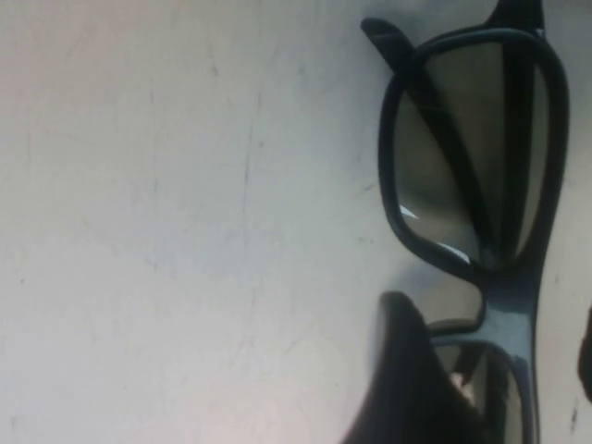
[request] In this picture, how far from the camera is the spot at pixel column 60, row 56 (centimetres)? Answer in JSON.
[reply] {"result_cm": 15.9}
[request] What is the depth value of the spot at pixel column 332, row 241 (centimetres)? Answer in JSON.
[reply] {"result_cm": 17.7}
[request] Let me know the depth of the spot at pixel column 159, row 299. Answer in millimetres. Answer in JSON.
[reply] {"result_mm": 180}
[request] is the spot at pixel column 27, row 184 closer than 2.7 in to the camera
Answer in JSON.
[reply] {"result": false}
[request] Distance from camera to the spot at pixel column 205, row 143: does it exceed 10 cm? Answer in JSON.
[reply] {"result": true}
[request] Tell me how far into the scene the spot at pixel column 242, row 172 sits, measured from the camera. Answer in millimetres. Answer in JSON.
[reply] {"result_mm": 170}
